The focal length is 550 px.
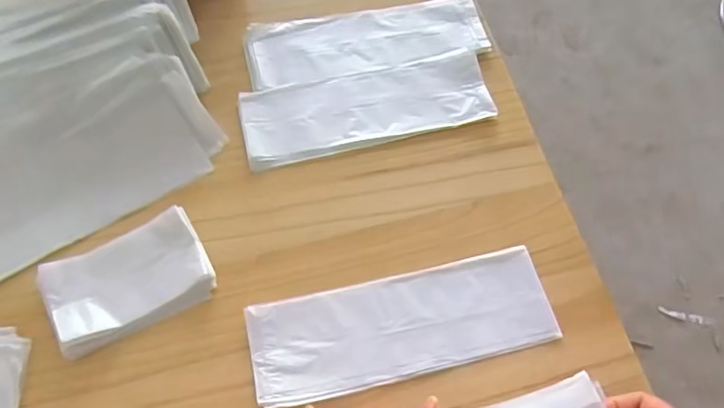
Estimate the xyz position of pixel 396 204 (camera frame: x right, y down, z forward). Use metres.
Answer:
(0.032, 0.000, 0.509)

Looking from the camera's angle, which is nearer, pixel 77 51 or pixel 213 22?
pixel 77 51

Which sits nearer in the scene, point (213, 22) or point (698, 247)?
point (213, 22)

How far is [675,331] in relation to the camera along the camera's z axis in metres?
0.914

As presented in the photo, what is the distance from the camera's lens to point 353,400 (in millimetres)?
416

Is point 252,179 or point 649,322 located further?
point 649,322

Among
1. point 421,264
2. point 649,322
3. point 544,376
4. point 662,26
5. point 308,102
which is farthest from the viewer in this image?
point 662,26

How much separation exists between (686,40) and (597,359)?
104.0 cm

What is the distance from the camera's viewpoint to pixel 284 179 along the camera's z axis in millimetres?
511

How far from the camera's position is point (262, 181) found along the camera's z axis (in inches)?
20.00

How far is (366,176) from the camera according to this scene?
1.699 feet

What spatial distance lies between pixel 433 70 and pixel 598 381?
32.9cm

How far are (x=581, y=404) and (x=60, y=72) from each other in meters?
0.504

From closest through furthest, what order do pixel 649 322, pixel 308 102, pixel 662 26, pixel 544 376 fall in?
1. pixel 544 376
2. pixel 308 102
3. pixel 649 322
4. pixel 662 26

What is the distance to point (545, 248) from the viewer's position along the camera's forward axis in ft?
1.572

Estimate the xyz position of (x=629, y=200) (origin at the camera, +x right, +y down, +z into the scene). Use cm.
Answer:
(49.4, -0.6, 100.9)

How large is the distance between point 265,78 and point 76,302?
10.76 inches

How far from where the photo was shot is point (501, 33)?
1209mm

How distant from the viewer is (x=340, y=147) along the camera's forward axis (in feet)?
1.729

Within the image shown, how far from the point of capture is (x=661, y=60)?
1242mm

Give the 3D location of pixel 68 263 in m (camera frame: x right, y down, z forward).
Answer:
(-0.243, 0.050, 0.450)

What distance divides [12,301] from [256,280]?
0.670 feet

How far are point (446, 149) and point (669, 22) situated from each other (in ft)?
3.217
